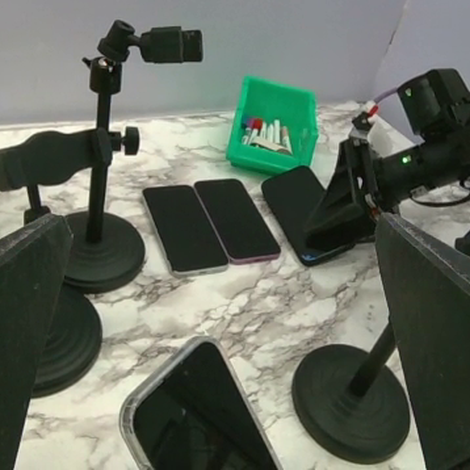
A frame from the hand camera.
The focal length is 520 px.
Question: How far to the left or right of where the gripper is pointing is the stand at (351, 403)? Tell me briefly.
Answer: Best guess: 10.2 cm to the right.

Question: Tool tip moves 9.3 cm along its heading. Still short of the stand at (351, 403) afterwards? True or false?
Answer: False

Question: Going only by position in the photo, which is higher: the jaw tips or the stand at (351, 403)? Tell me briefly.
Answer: The jaw tips are higher in the photo.

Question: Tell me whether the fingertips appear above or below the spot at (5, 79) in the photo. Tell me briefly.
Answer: The fingertips appear below the spot at (5, 79) in the photo.

